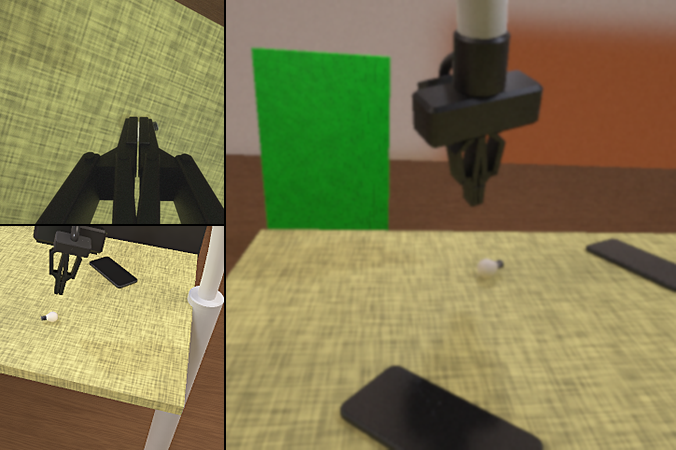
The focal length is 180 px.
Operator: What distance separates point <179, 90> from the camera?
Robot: 21.5 centimetres
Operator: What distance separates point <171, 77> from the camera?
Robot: 21.2 centimetres
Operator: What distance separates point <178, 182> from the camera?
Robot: 7.7 centimetres
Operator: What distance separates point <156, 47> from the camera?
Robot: 20.5 centimetres
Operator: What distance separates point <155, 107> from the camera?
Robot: 21.8 centimetres
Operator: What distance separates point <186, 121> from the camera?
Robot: 22.3 centimetres
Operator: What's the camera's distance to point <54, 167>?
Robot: 22.4 centimetres
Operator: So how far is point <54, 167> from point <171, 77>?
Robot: 17.3 centimetres
